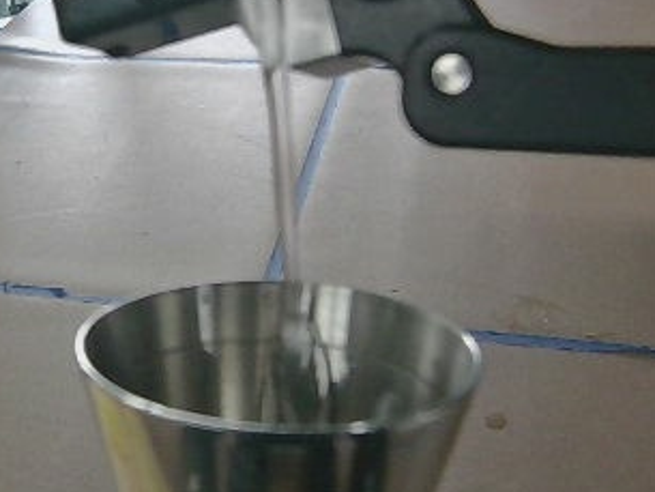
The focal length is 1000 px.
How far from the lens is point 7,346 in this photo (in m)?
0.599

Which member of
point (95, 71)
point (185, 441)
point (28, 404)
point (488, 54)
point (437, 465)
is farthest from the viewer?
point (95, 71)

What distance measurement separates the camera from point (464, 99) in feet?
0.478

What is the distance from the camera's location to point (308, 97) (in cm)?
90.1

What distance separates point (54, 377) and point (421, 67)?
0.475m

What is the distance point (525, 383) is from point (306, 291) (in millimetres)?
381

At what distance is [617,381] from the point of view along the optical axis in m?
0.576

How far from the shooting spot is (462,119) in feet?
0.482

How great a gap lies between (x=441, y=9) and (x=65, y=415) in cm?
45.6

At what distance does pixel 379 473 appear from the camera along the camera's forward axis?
0.569 ft

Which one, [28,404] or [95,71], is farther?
[95,71]

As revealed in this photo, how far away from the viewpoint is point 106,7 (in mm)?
170

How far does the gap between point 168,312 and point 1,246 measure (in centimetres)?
52.2

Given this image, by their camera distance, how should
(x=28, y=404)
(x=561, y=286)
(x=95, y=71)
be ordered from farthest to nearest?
(x=95, y=71) → (x=561, y=286) → (x=28, y=404)

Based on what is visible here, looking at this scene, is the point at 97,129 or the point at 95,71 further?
the point at 95,71

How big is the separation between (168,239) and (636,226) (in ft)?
1.043

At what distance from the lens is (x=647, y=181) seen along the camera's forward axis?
2.501ft

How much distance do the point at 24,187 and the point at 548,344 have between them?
412 mm

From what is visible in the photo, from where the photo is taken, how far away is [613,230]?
2.317 feet

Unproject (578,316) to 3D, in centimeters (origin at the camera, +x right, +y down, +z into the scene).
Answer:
(14.7, 4.1, 62.6)

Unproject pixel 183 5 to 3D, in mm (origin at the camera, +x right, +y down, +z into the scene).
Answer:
(-24, -41, 166)

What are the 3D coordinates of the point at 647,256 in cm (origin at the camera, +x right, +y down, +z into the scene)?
(20.3, 0.6, 67.8)
